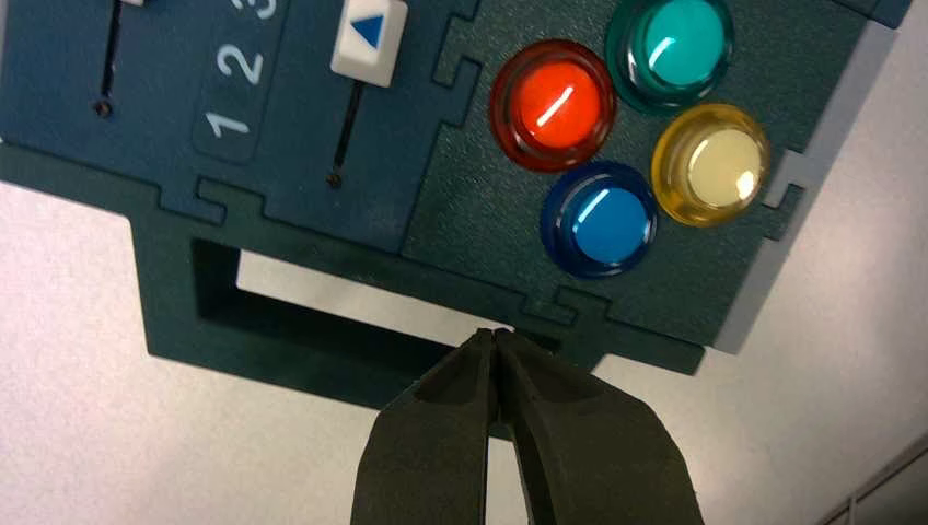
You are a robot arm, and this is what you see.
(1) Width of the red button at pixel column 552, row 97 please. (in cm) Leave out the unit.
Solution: 3.0
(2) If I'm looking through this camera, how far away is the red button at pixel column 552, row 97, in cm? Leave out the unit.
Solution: 10.9
